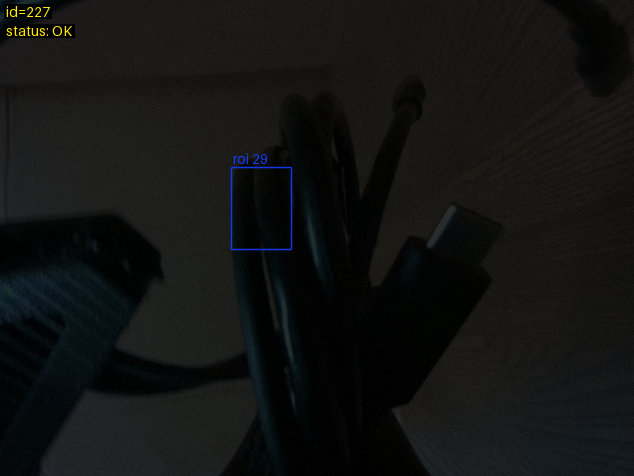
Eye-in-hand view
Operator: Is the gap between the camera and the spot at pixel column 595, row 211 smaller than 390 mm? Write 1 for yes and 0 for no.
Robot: 1
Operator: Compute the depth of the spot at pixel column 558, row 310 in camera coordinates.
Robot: ~321 mm.
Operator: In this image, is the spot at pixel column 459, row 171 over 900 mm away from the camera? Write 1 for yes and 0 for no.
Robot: 0
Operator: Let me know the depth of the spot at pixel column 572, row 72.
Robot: ~268 mm.
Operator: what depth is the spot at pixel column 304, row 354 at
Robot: ~65 mm.
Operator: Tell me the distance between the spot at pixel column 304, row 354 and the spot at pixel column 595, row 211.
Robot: ~271 mm.
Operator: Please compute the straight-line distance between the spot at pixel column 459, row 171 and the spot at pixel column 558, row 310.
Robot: ~172 mm.
